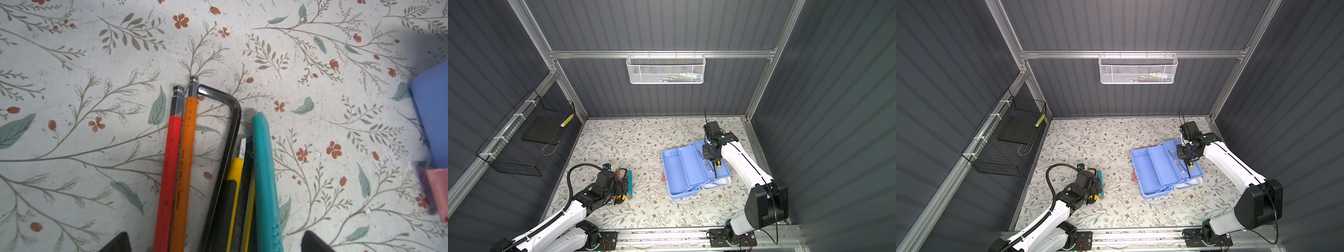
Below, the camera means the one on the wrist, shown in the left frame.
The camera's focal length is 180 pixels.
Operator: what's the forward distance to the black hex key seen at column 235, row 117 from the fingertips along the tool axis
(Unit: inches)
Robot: The black hex key seen at column 235, row 117: 3.7 in.
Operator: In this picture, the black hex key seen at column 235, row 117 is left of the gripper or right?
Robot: Should be right.
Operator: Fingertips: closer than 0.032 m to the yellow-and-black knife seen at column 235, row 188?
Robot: No
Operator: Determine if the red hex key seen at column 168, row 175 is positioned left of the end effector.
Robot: Yes
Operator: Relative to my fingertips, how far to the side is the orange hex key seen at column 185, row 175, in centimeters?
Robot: Maybe 2.3 cm left.
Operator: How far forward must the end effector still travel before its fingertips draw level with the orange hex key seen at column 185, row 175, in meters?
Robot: That'd be 0.054 m.
